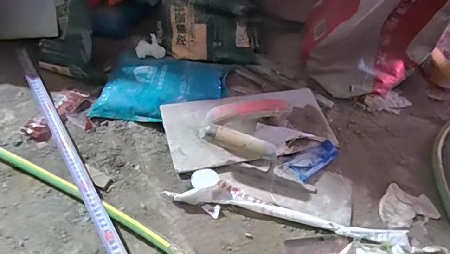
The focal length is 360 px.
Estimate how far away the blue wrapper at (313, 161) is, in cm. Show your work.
Endpoints: (289, 175), (331, 143)
Actual size ~ 9.9 cm
Size in the image = sqrt((331 - 289)**2 + (175 - 143)**2) = 53 px
Depth = focal length * actual size / size in the image = 360 * 9.9 / 53 = 67.2 cm
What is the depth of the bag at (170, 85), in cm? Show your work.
Endpoints: (86, 114), (234, 65)
Actual size ~ 31.6 cm
Size in the image = sqrt((234 - 86)**2 + (114 - 65)**2) = 156 px
Depth = focal length * actual size / size in the image = 360 * 31.6 / 156 = 72.9 cm
